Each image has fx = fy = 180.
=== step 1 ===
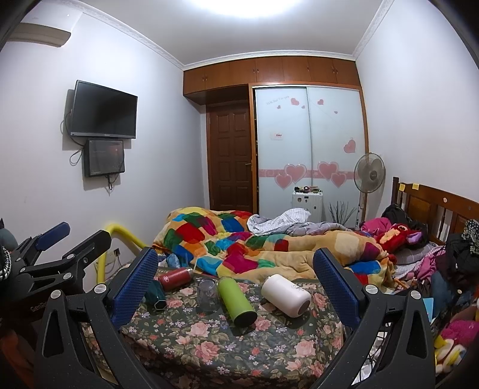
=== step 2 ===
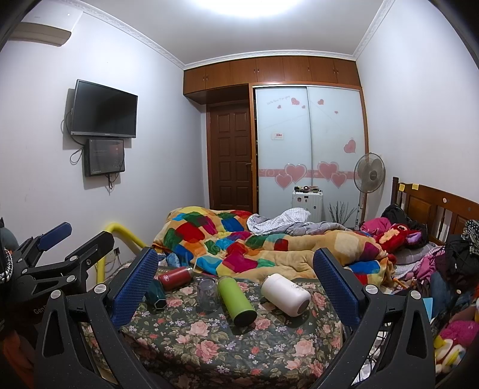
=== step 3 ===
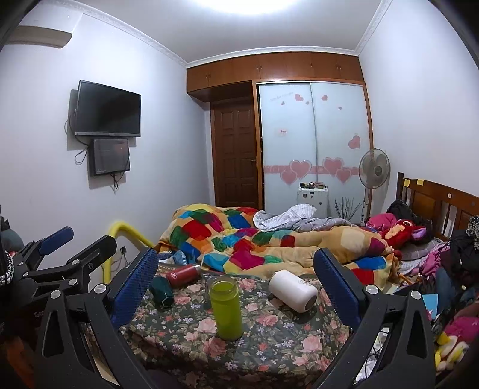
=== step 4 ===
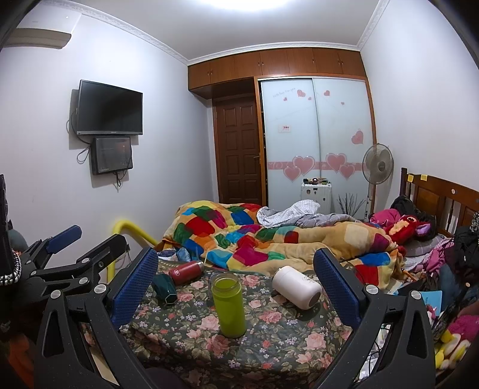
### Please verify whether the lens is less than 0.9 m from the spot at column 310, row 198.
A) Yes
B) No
B

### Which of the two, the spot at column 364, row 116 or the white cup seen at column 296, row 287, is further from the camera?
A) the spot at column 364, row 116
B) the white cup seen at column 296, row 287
A

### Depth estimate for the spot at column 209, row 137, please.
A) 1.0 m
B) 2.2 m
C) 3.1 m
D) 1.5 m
C

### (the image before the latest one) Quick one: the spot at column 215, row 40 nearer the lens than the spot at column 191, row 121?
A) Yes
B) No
A

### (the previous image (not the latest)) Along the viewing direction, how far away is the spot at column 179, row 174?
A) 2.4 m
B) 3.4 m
A

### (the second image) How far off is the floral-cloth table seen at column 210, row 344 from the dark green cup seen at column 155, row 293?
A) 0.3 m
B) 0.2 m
B

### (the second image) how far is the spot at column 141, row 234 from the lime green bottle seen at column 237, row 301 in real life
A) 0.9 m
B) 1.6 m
B

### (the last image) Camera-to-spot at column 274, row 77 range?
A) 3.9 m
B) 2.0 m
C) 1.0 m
B

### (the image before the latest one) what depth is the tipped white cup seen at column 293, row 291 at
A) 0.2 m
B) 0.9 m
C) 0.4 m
C

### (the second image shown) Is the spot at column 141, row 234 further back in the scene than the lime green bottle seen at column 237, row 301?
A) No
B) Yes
B

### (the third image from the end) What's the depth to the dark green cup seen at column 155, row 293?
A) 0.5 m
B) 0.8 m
A

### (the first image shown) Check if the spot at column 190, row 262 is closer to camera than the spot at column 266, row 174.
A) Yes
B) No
A

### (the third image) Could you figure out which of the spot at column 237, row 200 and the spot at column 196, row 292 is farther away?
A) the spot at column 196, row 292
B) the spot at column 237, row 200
B

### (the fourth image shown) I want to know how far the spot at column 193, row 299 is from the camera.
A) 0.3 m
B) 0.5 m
B

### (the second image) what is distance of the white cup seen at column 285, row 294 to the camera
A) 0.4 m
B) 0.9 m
A

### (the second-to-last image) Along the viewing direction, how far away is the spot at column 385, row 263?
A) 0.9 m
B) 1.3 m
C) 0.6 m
C

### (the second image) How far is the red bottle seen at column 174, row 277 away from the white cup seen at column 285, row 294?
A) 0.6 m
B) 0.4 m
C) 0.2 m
B

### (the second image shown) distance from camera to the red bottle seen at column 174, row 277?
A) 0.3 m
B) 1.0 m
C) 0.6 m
C

